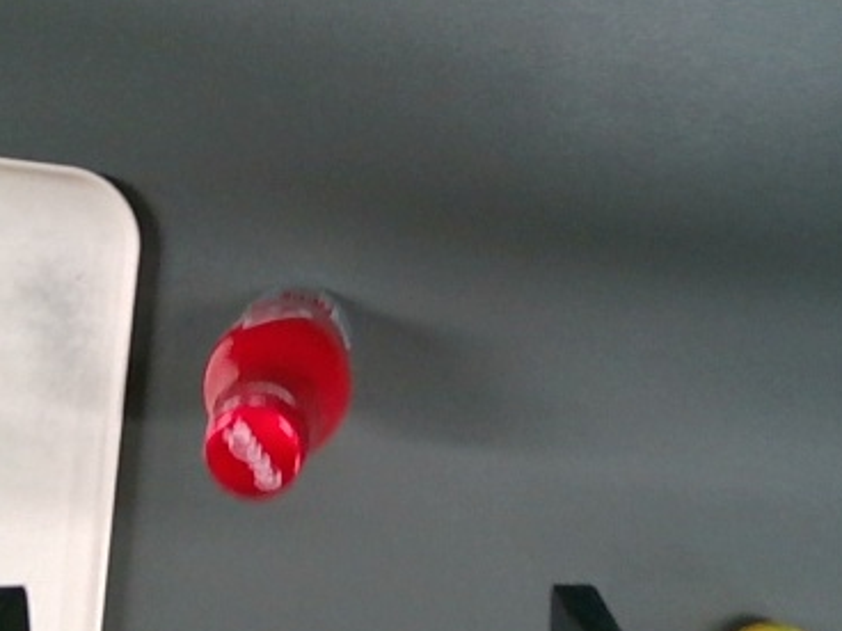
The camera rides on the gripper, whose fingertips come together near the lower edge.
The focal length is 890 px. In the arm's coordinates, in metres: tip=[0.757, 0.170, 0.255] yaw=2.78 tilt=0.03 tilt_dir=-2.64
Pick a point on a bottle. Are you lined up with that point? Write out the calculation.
Bottle: pixel (275, 380)
Spot straight below the gripper: (294, 468)
Offset right in the picture ≈ -0.006 m
Offset up in the picture ≈ 0.018 m
Picture right, in the arm's axes = (cos(yaw), sin(yaw)) = (cos(2.78), sin(2.78)) = (-0.935, 0.354)
Picture up, in the arm's axes = (-sin(yaw), cos(yaw)) = (-0.354, -0.935)
Move = offset right × picture right + offset up × picture up = -0.006 × (-0.935, 0.354) + 0.018 × (-0.354, -0.935) = (-0.001, -0.019) m
New position = tip + move = (0.757, 0.170) + (-0.001, -0.019) = (0.756, 0.151) m
Distance to move = √((-0.001)² + (-0.019)²) = 0.019 m
Lined up (within 0.02 m)? 0.019 < 0.02, so yes
